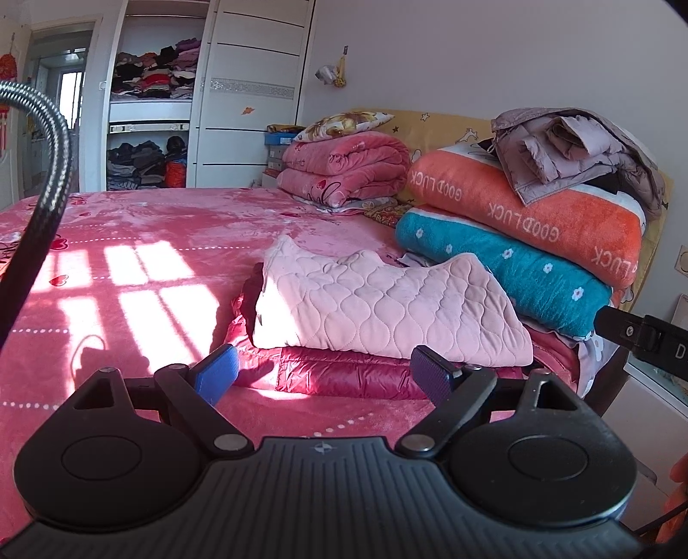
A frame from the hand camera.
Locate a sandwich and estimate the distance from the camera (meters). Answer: No sandwich in view, so I can't say.
Depth comparison between the pink spread @ (142, 241) and the spot at (333, 261): which is farther? Answer: the pink spread @ (142, 241)
Give a pixel on the open wardrobe, and its distance along the optical axis in meters. Answer: (151, 86), 1.921 m
Seen from the camera, which is farther off, the spot at (440, 129) or the folded dark red puffy jacket @ (344, 374)? Answer: the spot at (440, 129)
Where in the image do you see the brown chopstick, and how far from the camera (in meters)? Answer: The camera can't see the brown chopstick from here.
For this image, determine the depth of the folded pink quilted garment @ (379, 305). Answer in meters. Answer: 0.423 m
